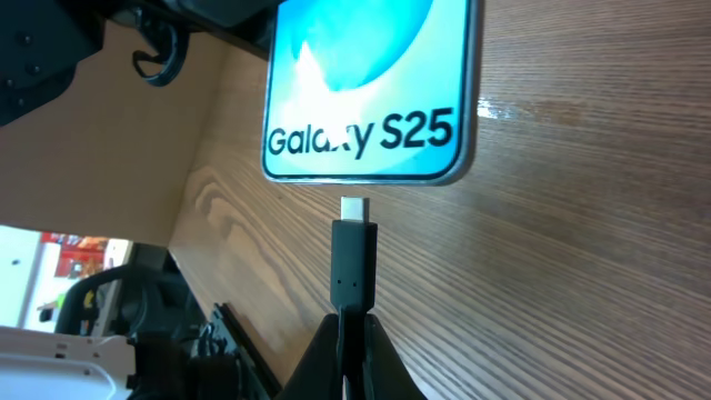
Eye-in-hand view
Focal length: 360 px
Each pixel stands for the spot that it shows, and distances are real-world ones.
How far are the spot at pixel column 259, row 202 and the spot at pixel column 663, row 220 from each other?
The actual distance between the spot at pixel column 259, row 202 and the spot at pixel column 663, row 220 is close to 0.481 metres.
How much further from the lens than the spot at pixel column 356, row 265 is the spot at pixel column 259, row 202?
The range offset of the spot at pixel column 259, row 202 beyond the spot at pixel column 356, row 265 is 0.464 metres.
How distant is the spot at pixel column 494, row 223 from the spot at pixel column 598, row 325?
From the spot at pixel column 598, row 325 to the spot at pixel column 494, row 223 it is 0.089 metres.
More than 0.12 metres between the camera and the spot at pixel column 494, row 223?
Yes.
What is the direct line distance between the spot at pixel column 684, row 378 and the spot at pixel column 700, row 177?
The direct distance between the spot at pixel column 684, row 378 and the spot at pixel column 700, row 177 works out to 0.103 metres.
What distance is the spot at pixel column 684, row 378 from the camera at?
The spot at pixel column 684, row 378 has a depth from the camera of 0.178 metres.
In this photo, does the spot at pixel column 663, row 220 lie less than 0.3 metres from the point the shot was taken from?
Yes.
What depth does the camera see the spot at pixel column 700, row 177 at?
The distance between the lens and the spot at pixel column 700, row 177 is 0.188 metres.
